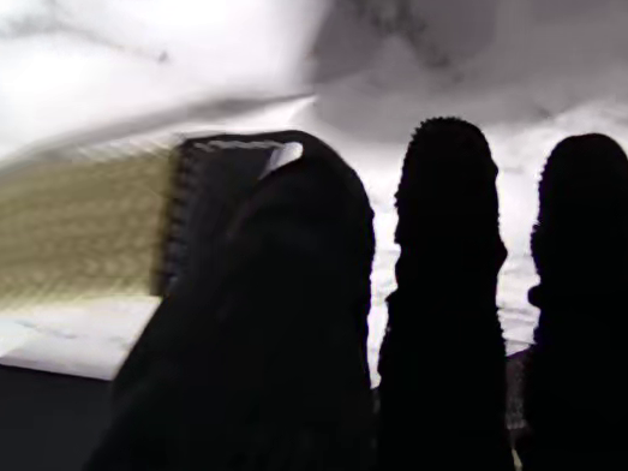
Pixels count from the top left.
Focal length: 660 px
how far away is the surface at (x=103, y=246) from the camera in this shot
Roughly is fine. 16 cm.
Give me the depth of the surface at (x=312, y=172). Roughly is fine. 9 cm.
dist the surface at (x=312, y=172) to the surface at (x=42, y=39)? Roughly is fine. 6 cm.
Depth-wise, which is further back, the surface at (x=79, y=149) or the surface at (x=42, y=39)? The surface at (x=79, y=149).
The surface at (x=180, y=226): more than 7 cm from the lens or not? Yes.
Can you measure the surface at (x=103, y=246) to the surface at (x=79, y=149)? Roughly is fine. 2 cm.
